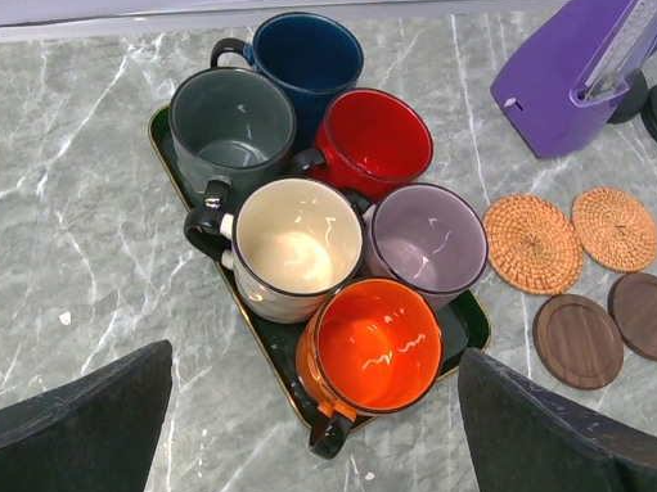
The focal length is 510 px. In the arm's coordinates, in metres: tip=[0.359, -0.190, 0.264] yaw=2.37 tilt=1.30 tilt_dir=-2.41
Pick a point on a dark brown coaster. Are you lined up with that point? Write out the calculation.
Dark brown coaster: at (576, 338)
Where the gripper would land if it went straight down: (250, 452)
Gap right in the image: about 0.284 m
Gap up in the image: about 0.108 m
Image right, in the arm's axes = (cos(yaw), sin(yaw)) = (cos(2.37), sin(2.37)) = (-0.717, 0.697)
Image up, in the arm's axes = (-sin(yaw), cos(yaw)) = (-0.697, -0.717)
Move = gap right * image right + gap up * image up = 0.284 * (-0.717, 0.697) + 0.108 * (-0.697, -0.717) = (-0.279, 0.121) m
Goal = tip + move = (0.359, -0.190) + (-0.279, 0.121) = (0.080, -0.069) m
Length of the move = sqrt((-0.279)^2 + 0.121^2) = 0.304 m
Lined up (within 0.02 m)? 0.304 >= 0.02, so no
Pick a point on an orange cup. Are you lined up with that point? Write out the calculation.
Orange cup: at (368, 352)
Where the gripper would land if it went straight down: (250, 452)
Gap right in the image: about 0.085 m
Gap up in the image: about 0.077 m
Image right, in the arm's axes = (cos(yaw), sin(yaw)) = (cos(2.37), sin(2.37)) = (-0.717, 0.697)
Image up, in the arm's axes = (-sin(yaw), cos(yaw)) = (-0.697, -0.717)
Move = gap right * image right + gap up * image up = 0.085 * (-0.717, 0.697) + 0.077 * (-0.697, -0.717) = (-0.115, 0.004) m
Goal = tip + move = (0.359, -0.190) + (-0.115, 0.004) = (0.244, -0.186) m
Length of the move = sqrt((-0.115)^2 + 0.004^2) = 0.115 m
Lined up (within 0.02 m)? 0.115 >= 0.02, so no
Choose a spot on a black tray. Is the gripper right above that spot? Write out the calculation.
Black tray: at (462, 320)
Where the gripper would land if it went straight down: (250, 452)
Gap right in the image: about 0.173 m
Gap up in the image: about 0.116 m
Image right, in the arm's axes = (cos(yaw), sin(yaw)) = (cos(2.37), sin(2.37)) = (-0.717, 0.697)
Image up, in the arm's axes = (-sin(yaw), cos(yaw)) = (-0.697, -0.717)
Move = gap right * image right + gap up * image up = 0.173 * (-0.717, 0.697) + 0.116 * (-0.697, -0.717) = (-0.205, 0.037) m
Goal = tip + move = (0.359, -0.190) + (-0.205, 0.037) = (0.154, -0.153) m
Length of the move = sqrt((-0.205)^2 + 0.037^2) = 0.208 m
Lined up (within 0.02 m)? 0.208 >= 0.02, so no
